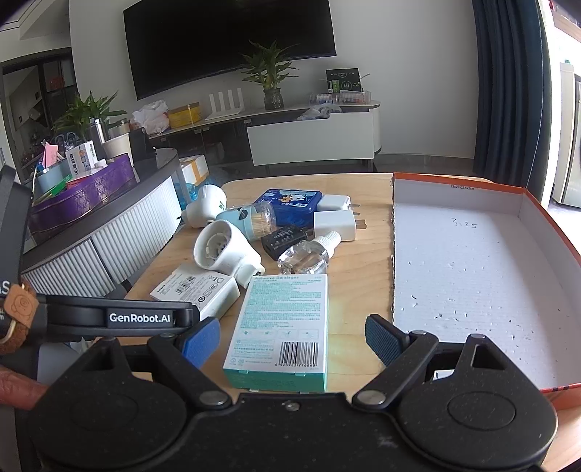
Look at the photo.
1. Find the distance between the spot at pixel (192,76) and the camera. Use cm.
130.8
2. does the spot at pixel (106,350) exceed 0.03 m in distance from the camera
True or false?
True.
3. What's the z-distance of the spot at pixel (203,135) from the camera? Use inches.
53.1
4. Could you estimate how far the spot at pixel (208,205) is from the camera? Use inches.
14.1
